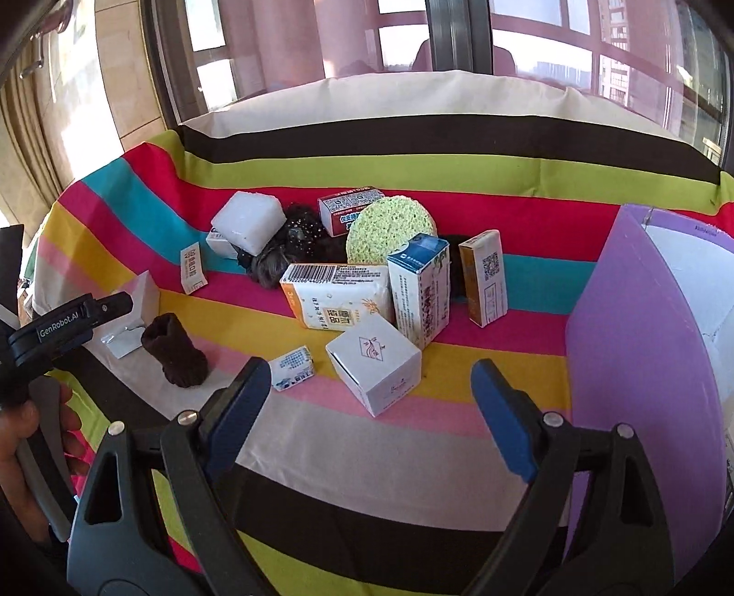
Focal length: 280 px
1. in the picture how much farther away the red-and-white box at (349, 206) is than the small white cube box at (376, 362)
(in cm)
8.8
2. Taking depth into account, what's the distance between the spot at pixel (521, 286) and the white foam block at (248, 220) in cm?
22.9
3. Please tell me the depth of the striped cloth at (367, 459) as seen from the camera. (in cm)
13.9
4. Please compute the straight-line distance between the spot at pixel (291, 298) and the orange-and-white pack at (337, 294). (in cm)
3.5
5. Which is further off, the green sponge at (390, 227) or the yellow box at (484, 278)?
green sponge
